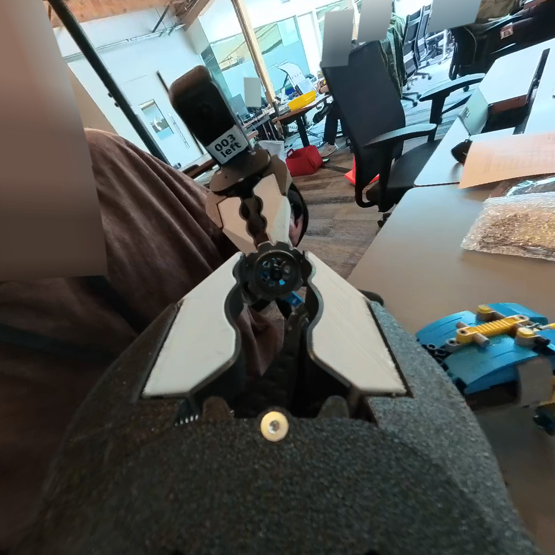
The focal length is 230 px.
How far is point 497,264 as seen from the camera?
33.9 centimetres

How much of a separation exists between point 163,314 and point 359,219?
2024mm

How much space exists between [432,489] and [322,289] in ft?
0.221

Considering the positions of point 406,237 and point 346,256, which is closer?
point 406,237

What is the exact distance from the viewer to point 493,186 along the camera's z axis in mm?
465

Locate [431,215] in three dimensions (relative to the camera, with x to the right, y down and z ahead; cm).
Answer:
(31.3, -12.7, 47.4)

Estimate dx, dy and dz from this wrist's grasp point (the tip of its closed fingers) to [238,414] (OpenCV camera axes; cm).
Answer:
(-4.8, 19.1, 14.5)

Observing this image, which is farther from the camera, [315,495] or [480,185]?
[480,185]

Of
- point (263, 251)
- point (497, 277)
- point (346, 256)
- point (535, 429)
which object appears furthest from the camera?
point (346, 256)

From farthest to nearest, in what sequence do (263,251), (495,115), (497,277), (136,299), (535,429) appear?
(495,115) → (497,277) → (136,299) → (535,429) → (263,251)

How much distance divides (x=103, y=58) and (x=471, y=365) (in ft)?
22.770

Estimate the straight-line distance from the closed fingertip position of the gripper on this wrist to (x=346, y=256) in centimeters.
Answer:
157.3

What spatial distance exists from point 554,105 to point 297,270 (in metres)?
0.937

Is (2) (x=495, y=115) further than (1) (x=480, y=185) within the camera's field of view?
Yes

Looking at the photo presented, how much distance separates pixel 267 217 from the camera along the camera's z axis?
0.630 ft

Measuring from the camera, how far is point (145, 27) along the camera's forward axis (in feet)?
15.531

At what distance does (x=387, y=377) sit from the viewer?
65 mm

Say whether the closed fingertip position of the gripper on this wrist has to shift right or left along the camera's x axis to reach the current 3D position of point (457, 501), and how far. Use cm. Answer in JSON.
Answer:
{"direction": "right", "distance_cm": 3.3}

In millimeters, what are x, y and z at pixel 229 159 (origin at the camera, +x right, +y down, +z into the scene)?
(-55, -134, 265)

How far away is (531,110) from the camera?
2.036 feet

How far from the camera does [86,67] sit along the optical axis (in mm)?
4049

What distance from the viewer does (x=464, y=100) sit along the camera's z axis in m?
2.594

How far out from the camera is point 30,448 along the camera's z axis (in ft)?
0.676

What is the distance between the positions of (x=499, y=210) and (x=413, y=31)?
434.4cm

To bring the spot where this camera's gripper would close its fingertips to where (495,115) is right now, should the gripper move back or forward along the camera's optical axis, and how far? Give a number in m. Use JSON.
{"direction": "forward", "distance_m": 0.601}

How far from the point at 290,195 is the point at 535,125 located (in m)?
0.758

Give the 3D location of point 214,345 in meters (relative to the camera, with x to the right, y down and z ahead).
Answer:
(-0.020, 0.022, 0.075)
